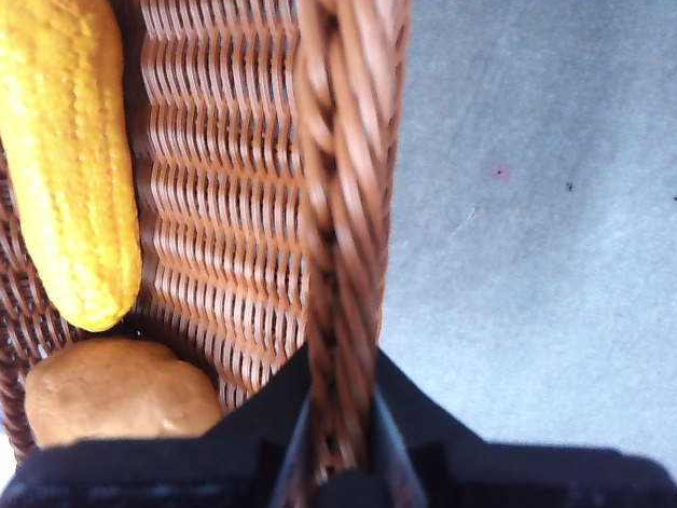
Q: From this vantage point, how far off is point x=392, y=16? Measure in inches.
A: 3.2 in
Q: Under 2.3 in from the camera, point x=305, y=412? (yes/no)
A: No
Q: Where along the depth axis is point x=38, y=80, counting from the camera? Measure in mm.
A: 167 mm
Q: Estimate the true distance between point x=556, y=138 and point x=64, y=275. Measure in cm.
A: 25.0 cm
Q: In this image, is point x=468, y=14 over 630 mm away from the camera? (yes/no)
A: No
